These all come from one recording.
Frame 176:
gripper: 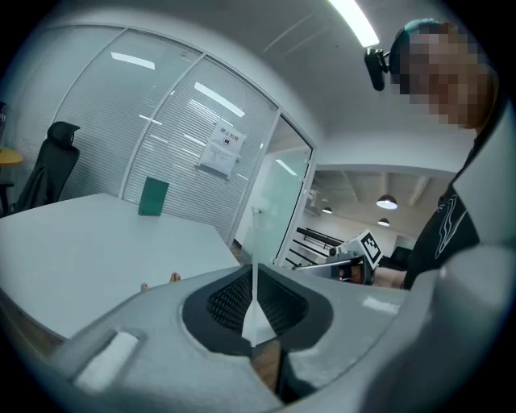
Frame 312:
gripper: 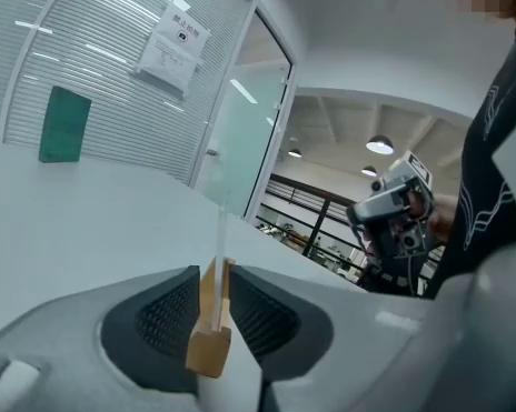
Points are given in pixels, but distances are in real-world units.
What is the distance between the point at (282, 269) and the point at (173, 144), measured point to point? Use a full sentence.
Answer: A straight line from the point at (282, 269) to the point at (173, 144) would be 0.93 meters long.
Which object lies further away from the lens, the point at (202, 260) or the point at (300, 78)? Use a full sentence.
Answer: Checking the point at (202, 260) against the point at (300, 78), the farther from the camera turns out to be the point at (300, 78).
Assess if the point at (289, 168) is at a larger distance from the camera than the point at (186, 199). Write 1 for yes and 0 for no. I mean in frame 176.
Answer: 1
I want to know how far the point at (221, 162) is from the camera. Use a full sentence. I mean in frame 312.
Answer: The point at (221, 162) sits 1.70 meters from the camera.
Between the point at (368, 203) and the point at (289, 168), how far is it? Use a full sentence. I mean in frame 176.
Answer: The Euclidean distance from the point at (289, 168) to the point at (368, 203) measures 4.41 meters.
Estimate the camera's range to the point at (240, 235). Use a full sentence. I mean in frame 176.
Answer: Looking through the camera, the point at (240, 235) is about 2.70 meters away.
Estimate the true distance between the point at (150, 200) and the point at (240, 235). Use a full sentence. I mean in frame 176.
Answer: As the crow flies, the point at (150, 200) to the point at (240, 235) is 2.18 meters.
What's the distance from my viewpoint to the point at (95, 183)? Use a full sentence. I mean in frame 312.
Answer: The estimated depth of the point at (95, 183) from the camera is 0.34 meters.
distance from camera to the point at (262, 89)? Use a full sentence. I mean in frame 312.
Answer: From where the picture was taken, the point at (262, 89) is about 1.64 meters away.
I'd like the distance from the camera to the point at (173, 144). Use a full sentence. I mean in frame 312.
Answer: Looking through the camera, the point at (173, 144) is about 0.89 meters away.
